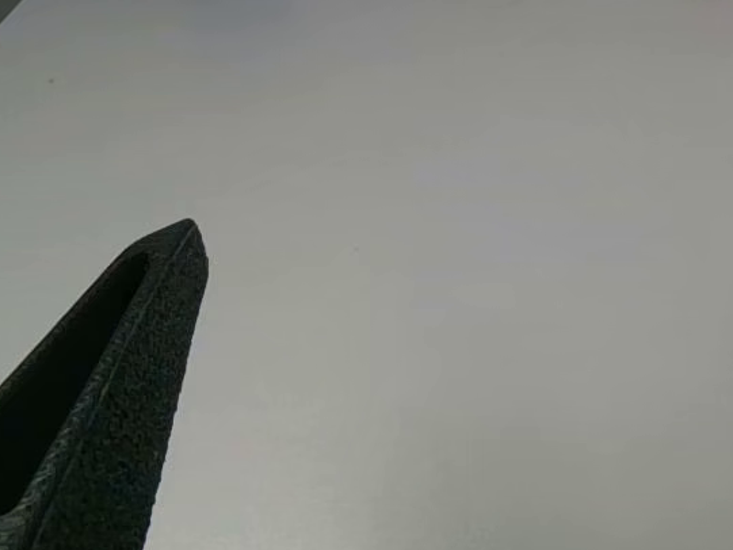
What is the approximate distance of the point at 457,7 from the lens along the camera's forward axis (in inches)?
18.24

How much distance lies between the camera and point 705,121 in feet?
1.176

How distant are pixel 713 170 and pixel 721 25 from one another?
125 millimetres

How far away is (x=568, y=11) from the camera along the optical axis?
0.447 metres

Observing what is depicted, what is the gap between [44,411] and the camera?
94 millimetres

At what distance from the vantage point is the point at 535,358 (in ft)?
0.903

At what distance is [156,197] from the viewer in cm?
36.7

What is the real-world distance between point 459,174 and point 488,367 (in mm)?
104

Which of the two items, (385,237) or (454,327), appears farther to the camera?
(385,237)

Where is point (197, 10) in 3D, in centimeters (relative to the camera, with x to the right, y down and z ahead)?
(-9.0, -14.5, 49.4)

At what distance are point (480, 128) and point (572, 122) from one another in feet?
0.131

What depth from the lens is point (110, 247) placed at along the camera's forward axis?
347mm

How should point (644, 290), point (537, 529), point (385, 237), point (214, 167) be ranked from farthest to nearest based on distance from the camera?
point (214, 167)
point (385, 237)
point (644, 290)
point (537, 529)

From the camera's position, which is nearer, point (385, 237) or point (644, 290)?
point (644, 290)

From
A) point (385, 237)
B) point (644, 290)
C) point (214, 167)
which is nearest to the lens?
point (644, 290)

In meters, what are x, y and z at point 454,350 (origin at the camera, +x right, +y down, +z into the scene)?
(0.029, 0.024, 0.283)

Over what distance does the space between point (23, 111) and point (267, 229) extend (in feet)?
0.530

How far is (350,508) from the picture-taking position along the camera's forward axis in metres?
0.246

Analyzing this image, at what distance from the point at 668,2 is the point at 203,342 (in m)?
0.304

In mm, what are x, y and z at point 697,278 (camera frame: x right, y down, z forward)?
(115, 1, 290)

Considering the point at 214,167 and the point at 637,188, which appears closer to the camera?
the point at 637,188

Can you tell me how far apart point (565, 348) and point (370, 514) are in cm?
8.2

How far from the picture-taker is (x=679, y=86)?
38.1 centimetres
